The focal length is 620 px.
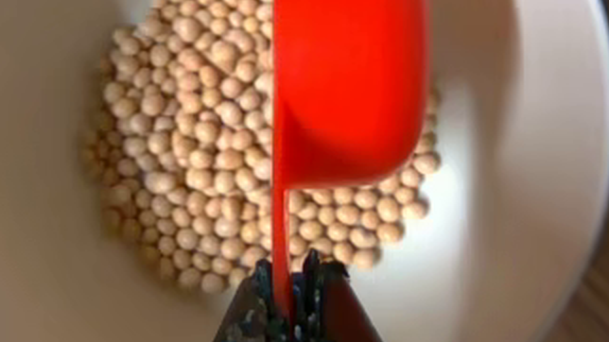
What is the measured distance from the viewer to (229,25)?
0.645 ft

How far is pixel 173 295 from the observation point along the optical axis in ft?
0.62

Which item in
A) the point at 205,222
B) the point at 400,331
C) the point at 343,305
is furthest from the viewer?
the point at 205,222

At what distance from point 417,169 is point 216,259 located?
0.07m

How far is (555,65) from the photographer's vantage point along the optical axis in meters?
0.14

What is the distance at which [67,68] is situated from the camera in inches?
7.40

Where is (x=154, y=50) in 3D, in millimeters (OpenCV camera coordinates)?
(-49, -39, 195)

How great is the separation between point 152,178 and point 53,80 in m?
0.04

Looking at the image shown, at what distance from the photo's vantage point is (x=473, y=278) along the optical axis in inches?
6.22

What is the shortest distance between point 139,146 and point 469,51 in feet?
0.34

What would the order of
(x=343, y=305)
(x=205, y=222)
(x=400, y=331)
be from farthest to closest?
(x=205, y=222) → (x=400, y=331) → (x=343, y=305)

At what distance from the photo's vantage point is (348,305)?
7.9cm

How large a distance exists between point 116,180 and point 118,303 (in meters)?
0.04

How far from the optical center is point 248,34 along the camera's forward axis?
196mm

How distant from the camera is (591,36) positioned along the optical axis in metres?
0.13

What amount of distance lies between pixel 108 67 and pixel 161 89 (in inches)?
0.76

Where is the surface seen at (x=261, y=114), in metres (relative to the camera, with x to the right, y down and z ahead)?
(-0.014, -0.018, 0.193)

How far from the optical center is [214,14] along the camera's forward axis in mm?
196

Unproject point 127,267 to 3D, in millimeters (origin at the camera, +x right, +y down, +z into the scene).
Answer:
(-54, 29, 189)

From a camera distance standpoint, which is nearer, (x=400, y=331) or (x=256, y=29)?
(x=400, y=331)

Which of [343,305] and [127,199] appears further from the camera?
[127,199]

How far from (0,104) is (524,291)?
143 millimetres

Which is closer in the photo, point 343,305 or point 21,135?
point 343,305
